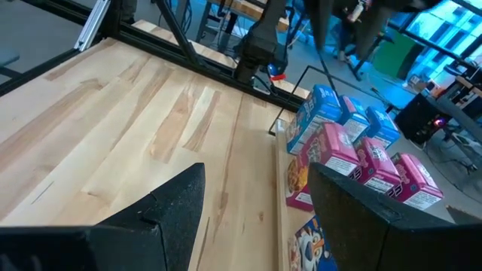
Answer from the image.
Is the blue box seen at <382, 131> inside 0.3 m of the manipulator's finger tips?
no
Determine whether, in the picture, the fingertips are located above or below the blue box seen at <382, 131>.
below
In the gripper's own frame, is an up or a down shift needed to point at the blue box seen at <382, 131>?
down
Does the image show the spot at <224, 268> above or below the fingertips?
below
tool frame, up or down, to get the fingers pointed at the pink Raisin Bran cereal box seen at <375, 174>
down
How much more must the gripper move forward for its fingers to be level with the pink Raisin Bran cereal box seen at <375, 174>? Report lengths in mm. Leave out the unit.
181
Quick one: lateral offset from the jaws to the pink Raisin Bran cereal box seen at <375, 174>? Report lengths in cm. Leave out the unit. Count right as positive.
16.5
